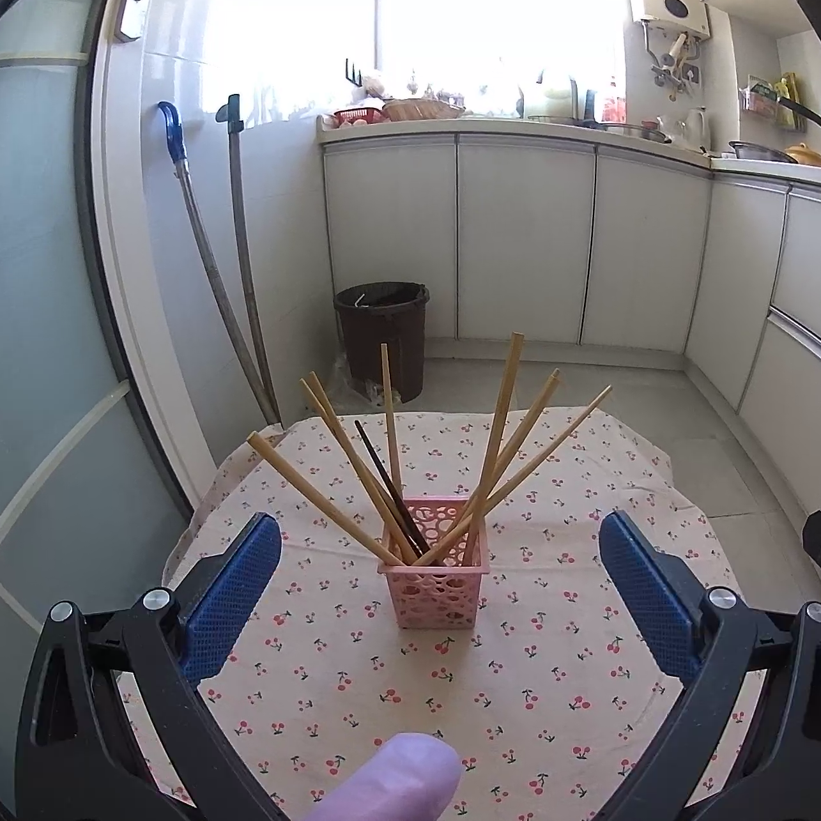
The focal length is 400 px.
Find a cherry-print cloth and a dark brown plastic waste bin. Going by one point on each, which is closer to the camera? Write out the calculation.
Cherry-print cloth: pixel (550, 698), depth ≈ 24.4 cm
Dark brown plastic waste bin: pixel (379, 312), depth ≈ 92.9 cm
Depths: 24.4 < 92.9
Closer: cherry-print cloth
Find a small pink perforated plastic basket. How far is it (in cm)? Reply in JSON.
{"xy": [429, 597], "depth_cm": 27.7}
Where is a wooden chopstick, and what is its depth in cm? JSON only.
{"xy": [262, 447], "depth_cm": 20.4}
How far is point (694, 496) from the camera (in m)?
0.758
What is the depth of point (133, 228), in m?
0.286
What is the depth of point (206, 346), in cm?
59.8
